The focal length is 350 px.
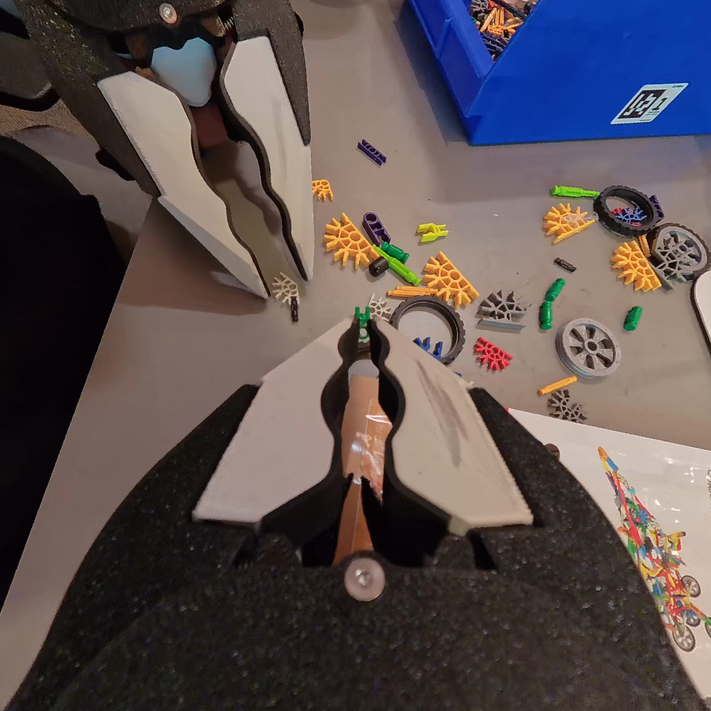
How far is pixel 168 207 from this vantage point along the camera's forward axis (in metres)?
0.155

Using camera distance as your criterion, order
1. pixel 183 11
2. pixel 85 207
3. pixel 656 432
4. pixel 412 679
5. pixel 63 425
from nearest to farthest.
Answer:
pixel 412 679 < pixel 183 11 < pixel 63 425 < pixel 656 432 < pixel 85 207

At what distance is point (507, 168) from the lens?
25.9cm

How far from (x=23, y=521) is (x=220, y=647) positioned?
0.177 meters

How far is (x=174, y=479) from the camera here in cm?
7.1

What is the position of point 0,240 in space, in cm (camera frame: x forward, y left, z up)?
(17.3, 17.0, 5.5)

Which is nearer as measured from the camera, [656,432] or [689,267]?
[656,432]

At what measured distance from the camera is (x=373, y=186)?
0.237 meters

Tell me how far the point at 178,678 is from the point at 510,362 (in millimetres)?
199

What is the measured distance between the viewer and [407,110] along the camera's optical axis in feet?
0.879

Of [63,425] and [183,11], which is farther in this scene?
[63,425]

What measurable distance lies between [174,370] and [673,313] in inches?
12.42

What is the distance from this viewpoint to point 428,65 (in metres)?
0.290

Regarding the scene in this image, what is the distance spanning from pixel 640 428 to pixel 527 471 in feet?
0.597

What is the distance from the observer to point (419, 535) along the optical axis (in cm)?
7.1

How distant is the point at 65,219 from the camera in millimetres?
208

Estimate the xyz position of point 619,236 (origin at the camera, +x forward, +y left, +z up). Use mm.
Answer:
(248, -195, 88)

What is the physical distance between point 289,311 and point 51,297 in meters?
0.119

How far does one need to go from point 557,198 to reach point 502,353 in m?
0.144

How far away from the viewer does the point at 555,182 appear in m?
0.260

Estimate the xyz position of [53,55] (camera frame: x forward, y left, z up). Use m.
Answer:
(0.126, 0.106, 0.105)

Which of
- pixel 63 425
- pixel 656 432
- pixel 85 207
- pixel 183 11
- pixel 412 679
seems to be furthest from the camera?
pixel 85 207

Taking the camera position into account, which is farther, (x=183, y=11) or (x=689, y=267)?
(x=689, y=267)
